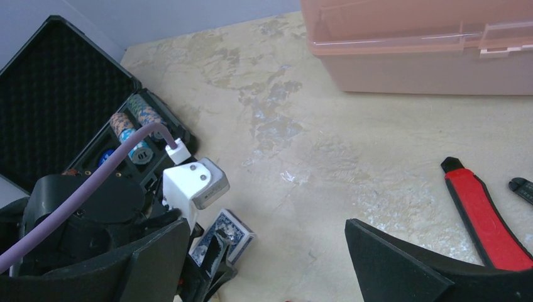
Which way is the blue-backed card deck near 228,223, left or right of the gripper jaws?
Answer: Left.
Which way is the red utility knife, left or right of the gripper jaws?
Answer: Right.
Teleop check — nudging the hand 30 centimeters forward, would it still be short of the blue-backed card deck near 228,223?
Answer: No.
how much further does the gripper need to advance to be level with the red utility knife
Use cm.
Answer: 3.8 centimeters.
